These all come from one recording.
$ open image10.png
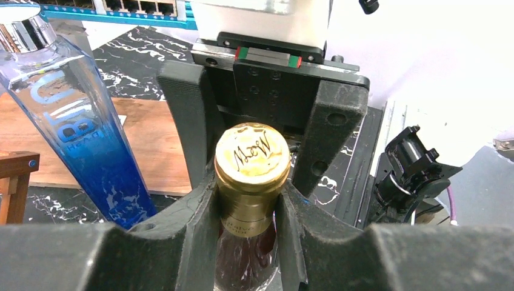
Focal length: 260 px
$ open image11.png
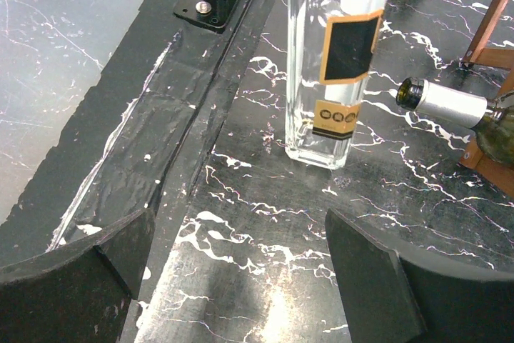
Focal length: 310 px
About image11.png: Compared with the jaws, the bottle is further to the right in the image.
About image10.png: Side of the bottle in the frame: left.
